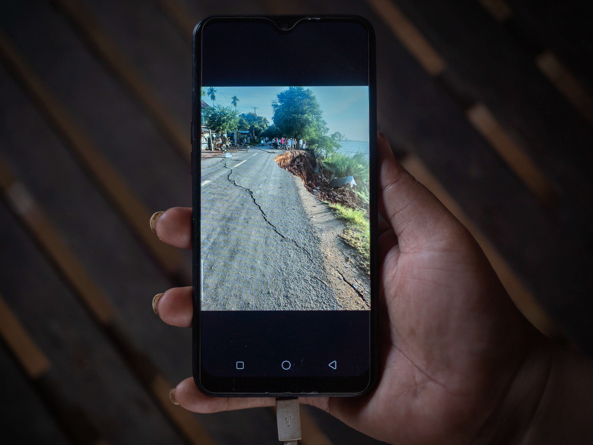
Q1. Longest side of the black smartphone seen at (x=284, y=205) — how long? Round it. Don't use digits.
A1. Sixteen centimetres.

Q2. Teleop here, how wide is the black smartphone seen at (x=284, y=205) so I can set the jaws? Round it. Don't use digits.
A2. Eight centimetres.

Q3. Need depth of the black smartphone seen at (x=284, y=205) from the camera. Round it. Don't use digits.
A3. Nineteen centimetres.

